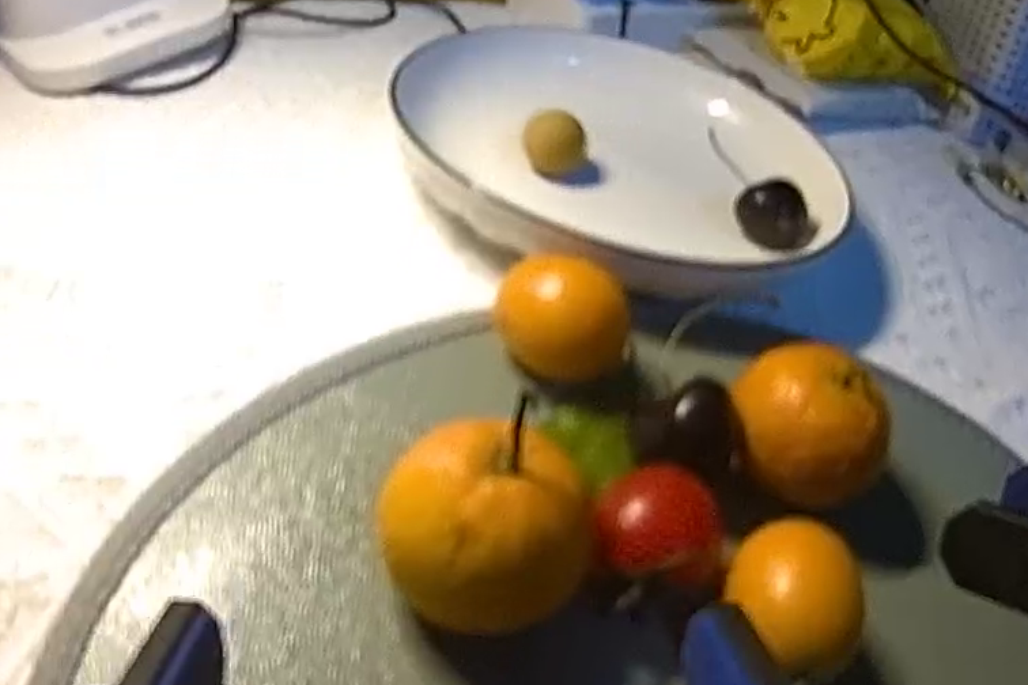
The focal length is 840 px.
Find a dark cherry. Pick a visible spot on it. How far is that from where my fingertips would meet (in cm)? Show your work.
Where the fingertips would meet: pixel (447, 628), depth ≈ 13.1 cm
Dark cherry: pixel (692, 423), depth ≈ 19.0 cm
Ahead = object depth − fingertip depth = 19.0 − 13.1 = 5.9 cm
Right of the fingertips ≈ 5.7 cm
Down from the fingertips ≈ -3.2 cm
Straight-line distance = √(ahead² + right² + down²) = √(5.9² + 5.7² + (-3.2)²) = 8.8 cm
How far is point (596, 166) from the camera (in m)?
0.31
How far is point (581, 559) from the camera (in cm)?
15.9
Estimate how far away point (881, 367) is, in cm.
25.6
